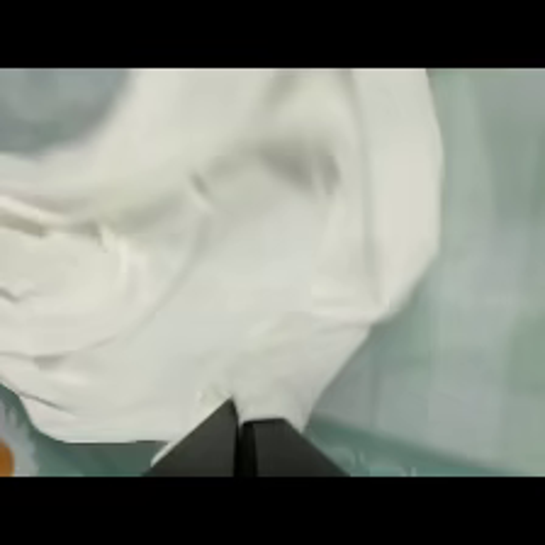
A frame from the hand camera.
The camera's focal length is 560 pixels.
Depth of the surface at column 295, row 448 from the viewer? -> 14.7 cm.
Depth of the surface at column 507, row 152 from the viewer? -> 26.0 cm.
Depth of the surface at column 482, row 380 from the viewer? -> 30.1 cm.
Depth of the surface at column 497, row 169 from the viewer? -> 26.6 cm.
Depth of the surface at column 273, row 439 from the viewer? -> 15.4 cm.
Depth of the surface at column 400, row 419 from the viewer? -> 33.5 cm.
